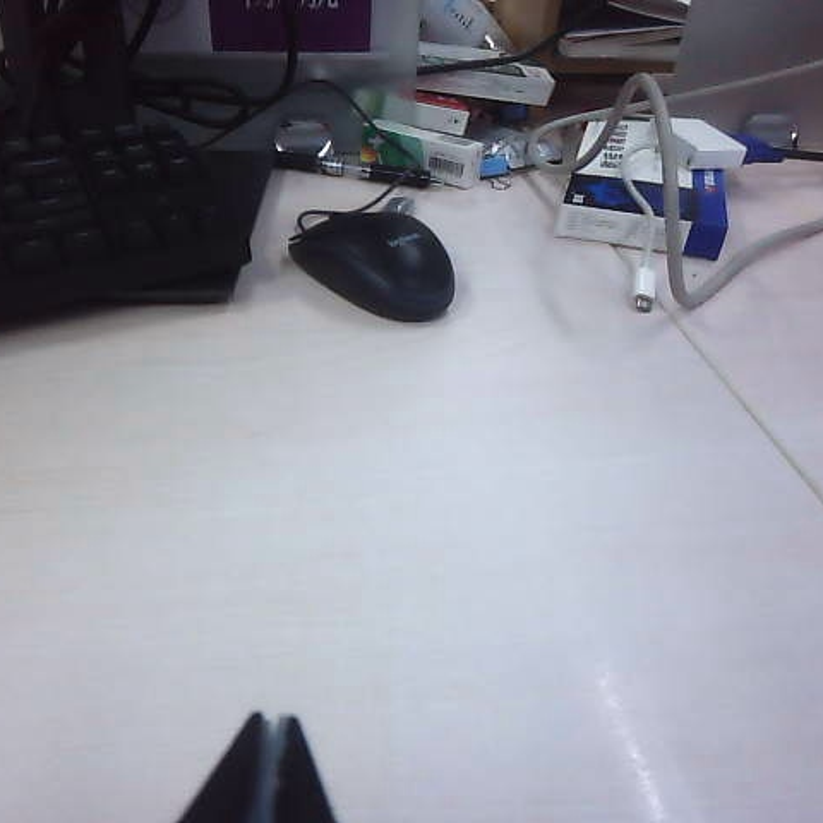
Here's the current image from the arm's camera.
Query: How wide is the black mouse where the fingers would close on it?
a. 3.4 inches
b. 4.9 inches
Result: a
